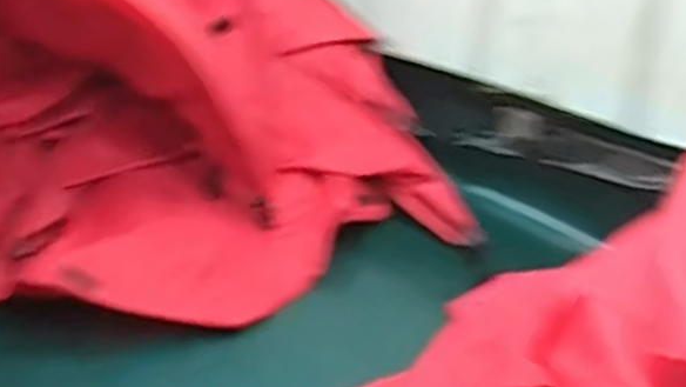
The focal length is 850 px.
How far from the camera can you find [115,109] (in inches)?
42.22

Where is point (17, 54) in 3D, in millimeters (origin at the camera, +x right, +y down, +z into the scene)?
(-384, -163, 966)

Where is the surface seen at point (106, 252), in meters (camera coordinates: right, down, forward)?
(-0.244, 0.060, 0.853)

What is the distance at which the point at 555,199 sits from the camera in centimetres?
126.4

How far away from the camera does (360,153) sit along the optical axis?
1143 mm

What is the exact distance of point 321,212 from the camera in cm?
100.3

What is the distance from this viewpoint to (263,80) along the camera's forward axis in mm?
1121

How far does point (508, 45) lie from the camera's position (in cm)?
112.6

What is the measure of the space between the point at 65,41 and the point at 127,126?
14.6 cm

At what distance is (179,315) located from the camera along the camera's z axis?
86.2 centimetres

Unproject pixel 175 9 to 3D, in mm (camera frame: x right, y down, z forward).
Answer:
(-209, -228, 1035)

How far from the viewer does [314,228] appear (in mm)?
989

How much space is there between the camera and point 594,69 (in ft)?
3.396
